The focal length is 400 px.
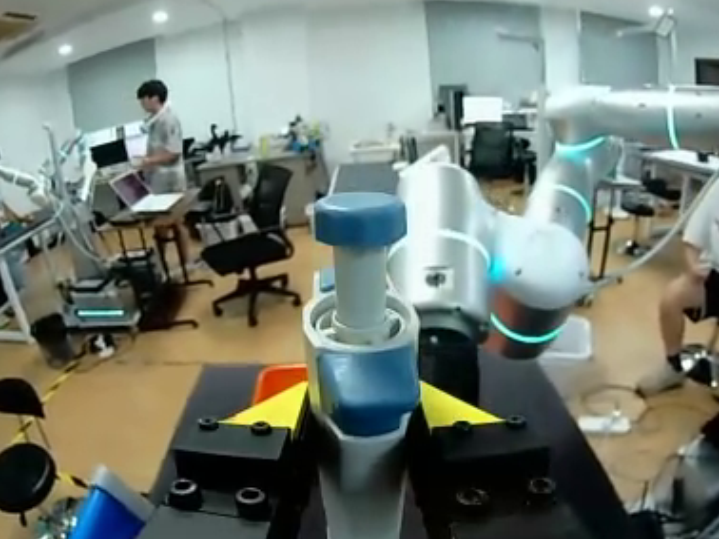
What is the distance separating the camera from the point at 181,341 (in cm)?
227.9

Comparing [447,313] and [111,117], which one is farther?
[111,117]

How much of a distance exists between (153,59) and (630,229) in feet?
20.283

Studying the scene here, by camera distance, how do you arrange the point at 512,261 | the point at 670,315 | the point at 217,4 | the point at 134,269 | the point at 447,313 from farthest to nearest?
the point at 217,4
the point at 134,269
the point at 670,315
the point at 512,261
the point at 447,313

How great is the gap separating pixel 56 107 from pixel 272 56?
11.518 feet

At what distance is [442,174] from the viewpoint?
1.341 ft

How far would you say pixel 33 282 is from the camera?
10.417ft

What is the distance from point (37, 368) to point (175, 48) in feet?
14.568

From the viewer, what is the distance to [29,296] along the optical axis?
2.896 m

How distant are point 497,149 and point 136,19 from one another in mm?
4227

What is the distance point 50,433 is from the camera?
1494 millimetres

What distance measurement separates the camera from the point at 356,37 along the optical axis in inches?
178.70

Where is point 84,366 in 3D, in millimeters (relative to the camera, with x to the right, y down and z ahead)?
(-1681, 637, 2024)

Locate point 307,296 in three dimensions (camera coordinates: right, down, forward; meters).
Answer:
(-0.350, 0.182, 2.707)

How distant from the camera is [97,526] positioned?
21.3 cm

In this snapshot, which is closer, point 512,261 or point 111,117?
point 512,261

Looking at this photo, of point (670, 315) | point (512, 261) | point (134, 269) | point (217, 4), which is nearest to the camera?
point (512, 261)

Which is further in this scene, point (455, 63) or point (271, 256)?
point (455, 63)

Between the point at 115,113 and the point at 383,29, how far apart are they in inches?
156.52

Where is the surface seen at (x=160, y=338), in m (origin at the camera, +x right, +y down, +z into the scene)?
(-1.248, 0.454, 2.314)

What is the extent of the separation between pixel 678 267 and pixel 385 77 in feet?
13.284

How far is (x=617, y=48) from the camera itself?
15.070ft

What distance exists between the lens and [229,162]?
12.537 feet
